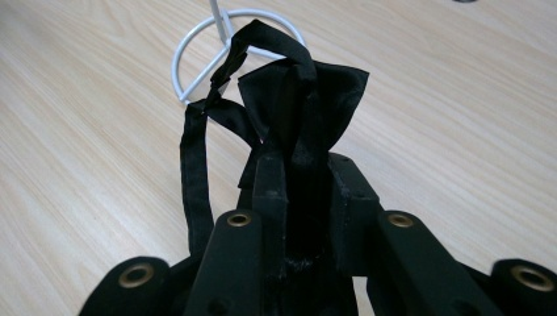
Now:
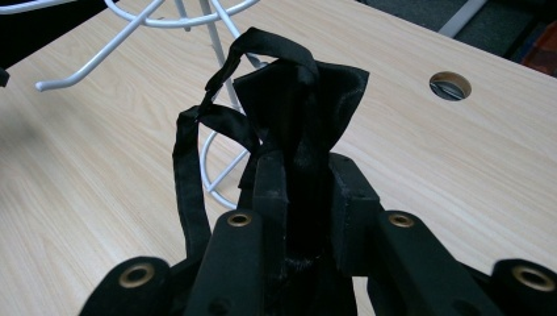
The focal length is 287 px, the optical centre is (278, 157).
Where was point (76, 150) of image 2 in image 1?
[23, 60]
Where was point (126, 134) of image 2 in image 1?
[84, 42]
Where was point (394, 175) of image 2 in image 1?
[395, 83]
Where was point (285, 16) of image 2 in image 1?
out of view
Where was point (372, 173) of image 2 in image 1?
[370, 80]
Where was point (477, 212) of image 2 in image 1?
[486, 121]
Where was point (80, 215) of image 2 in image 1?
[32, 130]
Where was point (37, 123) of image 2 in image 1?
out of view
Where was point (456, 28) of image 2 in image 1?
out of view
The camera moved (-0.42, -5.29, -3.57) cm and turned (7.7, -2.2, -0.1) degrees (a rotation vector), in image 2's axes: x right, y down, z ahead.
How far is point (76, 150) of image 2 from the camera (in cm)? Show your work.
Match in image 1: (23, 60)
Lens distortion: small
Without the rotation = (23, 60) rotated by (-7.7, 2.2, 0.1) degrees = (50, 103)
Disparity in y = 103 − 150 = -47 px
Pixels from centre = 103 − 157 = -54 px
Depth = (focal length × move down − pixels from centre × move ahead) ÷ disparity = (287 × (-5.29) − (-54) × (-3.57)) ÷ (-47) = (-1518.23 − 192.78) ÷ (-47) = -1711.01 ÷ (-47) = 36.4 cm
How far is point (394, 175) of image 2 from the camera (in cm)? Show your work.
Match in image 1: (395, 83)
Lens distortion: small
Without the rotation = (395, 83) rotated by (-7.7, 2.2, 0.1) degrees = (405, 122)
Disparity in y = 122 − 175 = -53 px
Pixels from centre = 122 − 157 = -35 px
Depth = (focal length × move down − pixels from centre × move ahead) ÷ disparity = (287 × (-5.29) − (-35) × (-3.57)) ÷ (-53) = (-1518.23 − 124.95) ÷ (-53) = -1643.18 ÷ (-53) = 31.0 cm
